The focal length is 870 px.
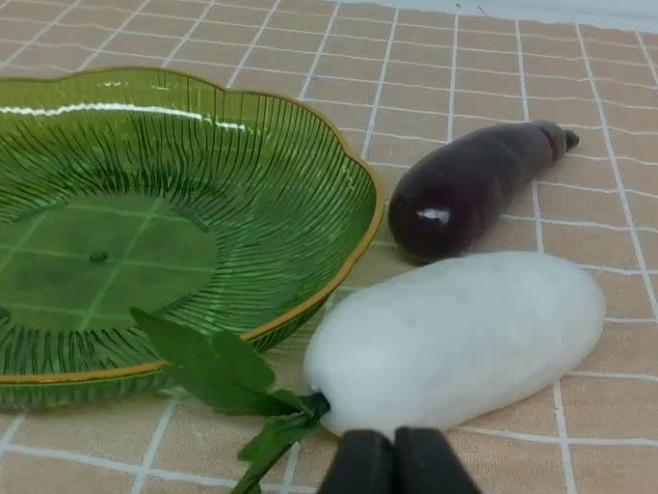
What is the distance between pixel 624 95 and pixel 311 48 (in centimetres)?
22.0

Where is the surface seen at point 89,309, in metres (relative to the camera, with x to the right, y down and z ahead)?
(-0.100, 0.026, 0.368)

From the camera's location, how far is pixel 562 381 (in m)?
0.34

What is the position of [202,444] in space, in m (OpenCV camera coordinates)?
(-0.044, 0.069, 0.308)

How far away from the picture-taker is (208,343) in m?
0.27

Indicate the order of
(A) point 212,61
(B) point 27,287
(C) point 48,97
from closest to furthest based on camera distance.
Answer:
(B) point 27,287, (C) point 48,97, (A) point 212,61

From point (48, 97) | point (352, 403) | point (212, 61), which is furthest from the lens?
point (212, 61)

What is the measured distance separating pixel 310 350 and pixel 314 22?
0.43 metres

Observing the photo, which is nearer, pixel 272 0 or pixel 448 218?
pixel 448 218

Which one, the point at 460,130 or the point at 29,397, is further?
the point at 460,130

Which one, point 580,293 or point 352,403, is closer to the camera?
point 352,403

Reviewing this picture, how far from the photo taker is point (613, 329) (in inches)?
14.79

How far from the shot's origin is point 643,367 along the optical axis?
356 millimetres

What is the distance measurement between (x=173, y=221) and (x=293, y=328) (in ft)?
0.44

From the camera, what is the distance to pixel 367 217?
37.1cm

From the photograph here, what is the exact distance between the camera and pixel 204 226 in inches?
16.70

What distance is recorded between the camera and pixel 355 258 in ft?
1.13

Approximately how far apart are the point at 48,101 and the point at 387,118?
198mm

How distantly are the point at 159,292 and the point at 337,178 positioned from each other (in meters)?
0.10

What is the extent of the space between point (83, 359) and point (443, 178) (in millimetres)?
173

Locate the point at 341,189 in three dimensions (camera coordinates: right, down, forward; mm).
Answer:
(6, -27, 410)

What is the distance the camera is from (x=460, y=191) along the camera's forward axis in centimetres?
39.3

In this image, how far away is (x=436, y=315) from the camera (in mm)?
290
